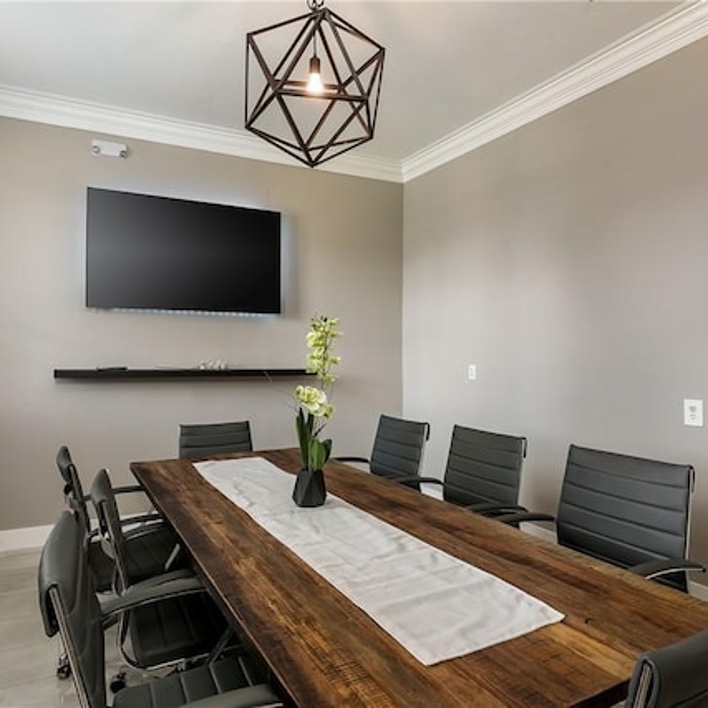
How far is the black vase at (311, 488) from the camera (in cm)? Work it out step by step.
Endpoints: (308, 469), (308, 507)
Physical size ≈ 15.0 cm
Size in pixels = 507 - 469 = 38 px
Focal length ≈ 530 px
Depth = focal length · physical size / size in pixels = 530 · 15.0 / 38 = 209.2 cm
